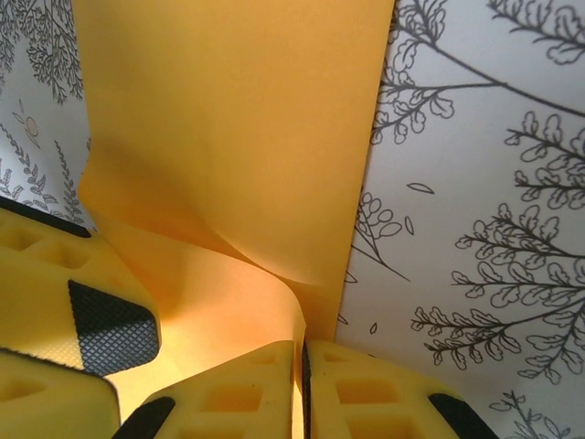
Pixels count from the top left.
Query: Please tell me the depth of point (296, 118) as seen from the camera. (in mm) Tell me briefly.
Result: The depth is 76 millimeters.
Query: Checking: how far is the paper at (228, 119) from my camera right now, in mm? Tell me briefly.
Result: Roughly 85 millimeters.
Query: Depth reading at point (454, 227), in mm? Tell me briefly.
Result: It's about 67 millimeters away.
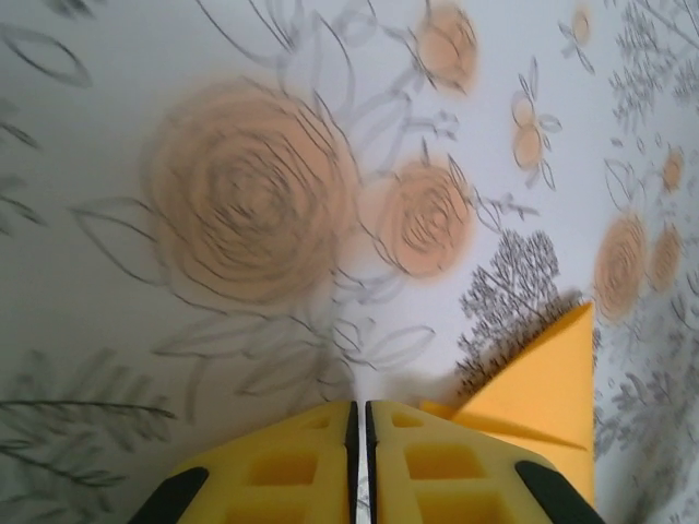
Query: Please tell me the depth of point (629, 354) as seen from the camera. (in mm) Tell me briefly.
Result: The depth is 178 millimeters.
Query: Checking: how far is the paper at (546, 382) from my camera right now, in mm? Tell me briefly.
Result: Roughly 133 millimeters.
Query: Depth reading at point (25, 437), in mm? Tell me briefly.
Result: It's about 61 millimeters away.
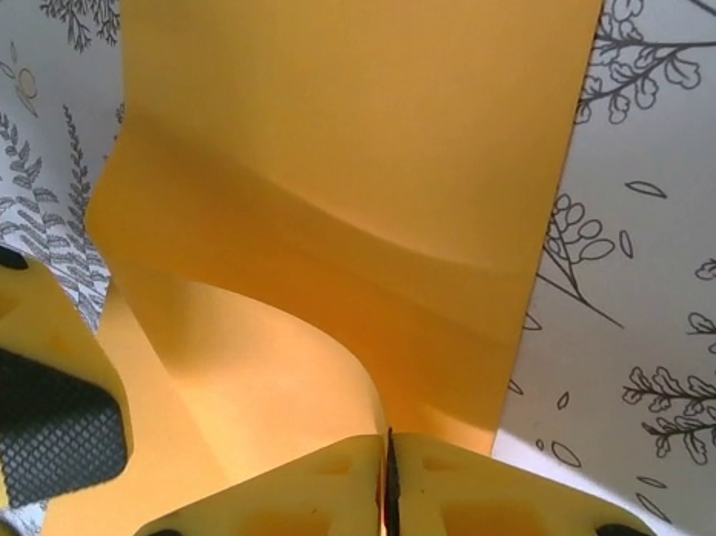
Query: Please tell me the depth of point (490, 106) as seen from the camera. (in mm) Tell me briefly.
Result: The depth is 83 millimeters.
Query: Checking: how far is point (265, 224) from my camera right now, in mm? Tell me briefly.
Result: Roughly 116 millimeters.
Query: Depth reading at point (552, 66), in mm? Tell me briefly.
Result: It's about 77 millimeters away.
